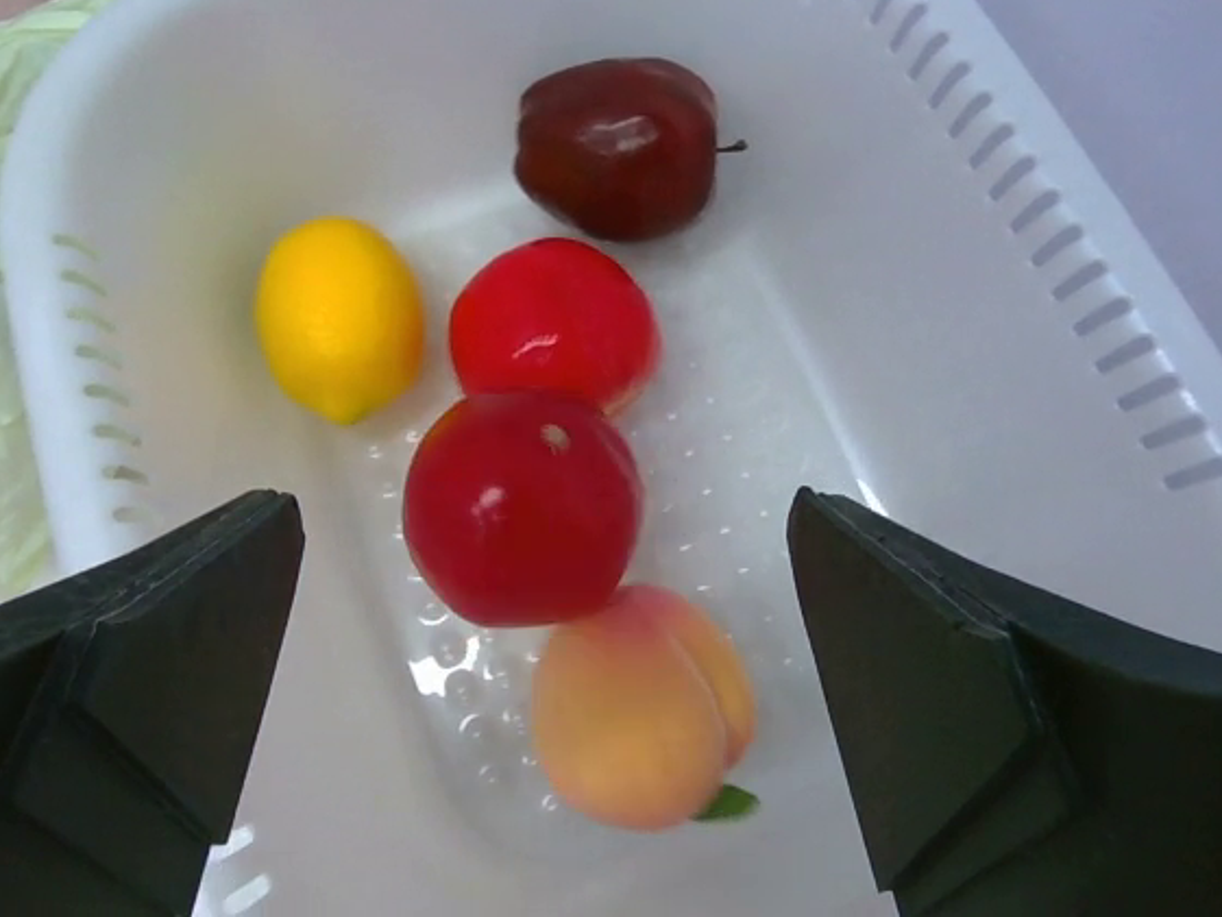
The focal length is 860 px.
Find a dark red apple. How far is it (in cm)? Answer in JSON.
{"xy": [615, 144], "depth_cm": 32.9}
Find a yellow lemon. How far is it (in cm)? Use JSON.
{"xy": [340, 316], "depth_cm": 32.1}
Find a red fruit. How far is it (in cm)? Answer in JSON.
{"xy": [521, 506], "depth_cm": 23.2}
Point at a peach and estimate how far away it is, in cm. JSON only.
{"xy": [641, 706], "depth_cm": 27.4}
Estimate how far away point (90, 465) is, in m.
0.214
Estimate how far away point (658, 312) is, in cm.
38.3
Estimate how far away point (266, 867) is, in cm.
20.0
